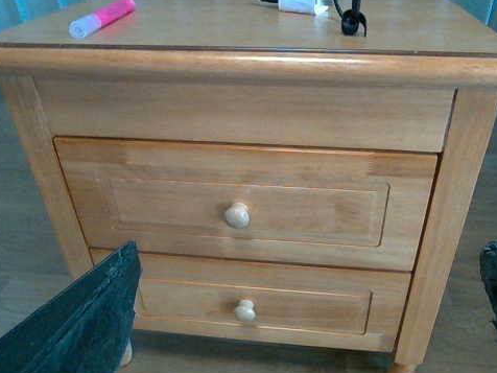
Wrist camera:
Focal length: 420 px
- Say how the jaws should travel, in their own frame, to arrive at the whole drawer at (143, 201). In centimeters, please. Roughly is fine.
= left: 15, then down: 20, then forward: 30
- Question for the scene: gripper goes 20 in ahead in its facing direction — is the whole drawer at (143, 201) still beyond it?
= No.
